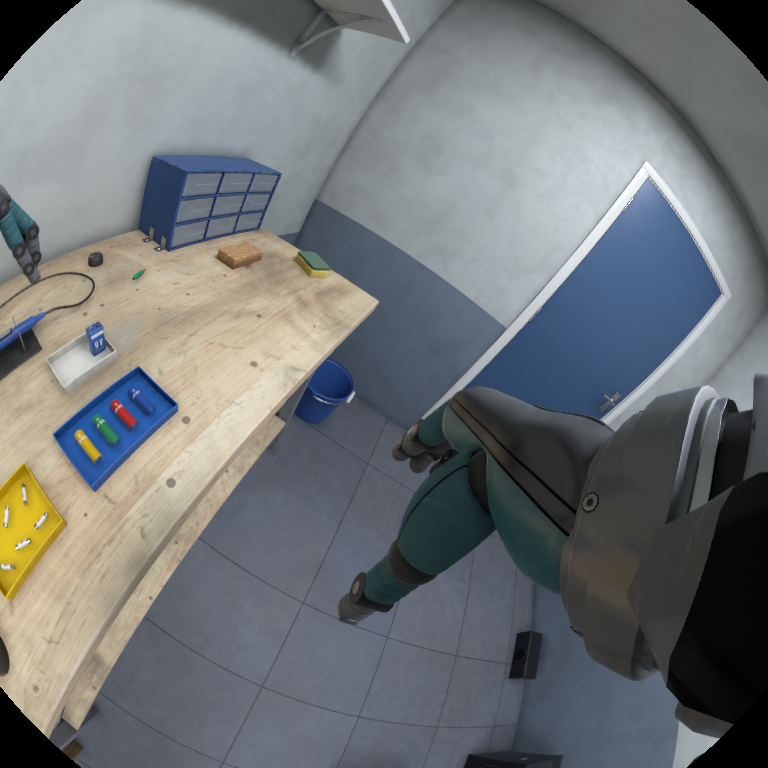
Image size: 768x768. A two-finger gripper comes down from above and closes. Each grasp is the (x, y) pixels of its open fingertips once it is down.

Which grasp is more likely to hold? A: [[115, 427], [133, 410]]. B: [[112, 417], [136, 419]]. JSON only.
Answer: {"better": "A", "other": "slips"}

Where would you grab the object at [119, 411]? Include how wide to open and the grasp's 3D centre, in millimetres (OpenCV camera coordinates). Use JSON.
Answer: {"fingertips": [[115, 426], [133, 410]], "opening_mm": 35, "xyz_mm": [-327, 43, 268]}

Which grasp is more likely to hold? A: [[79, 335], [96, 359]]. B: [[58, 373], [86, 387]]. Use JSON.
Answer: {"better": "A", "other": "off_balance"}

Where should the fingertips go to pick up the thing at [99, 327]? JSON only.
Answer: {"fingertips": [[82, 358], [117, 338]]}

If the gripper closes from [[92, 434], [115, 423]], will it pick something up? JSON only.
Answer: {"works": true}

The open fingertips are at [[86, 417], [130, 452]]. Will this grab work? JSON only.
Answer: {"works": false, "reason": "blocked"}

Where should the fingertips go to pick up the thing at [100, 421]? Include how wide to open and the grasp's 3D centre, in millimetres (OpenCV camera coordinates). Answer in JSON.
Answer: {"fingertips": [[97, 442], [116, 424]], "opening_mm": 36, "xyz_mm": [-336, 60, 242]}

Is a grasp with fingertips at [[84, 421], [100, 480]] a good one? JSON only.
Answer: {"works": false, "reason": "blocked"}

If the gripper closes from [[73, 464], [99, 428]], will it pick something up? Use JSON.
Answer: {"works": false, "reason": "blocked"}

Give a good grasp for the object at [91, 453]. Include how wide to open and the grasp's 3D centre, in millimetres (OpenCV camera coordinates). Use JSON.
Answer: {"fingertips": [[79, 460], [98, 440]], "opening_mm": 37, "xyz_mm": [-346, 78, 215]}

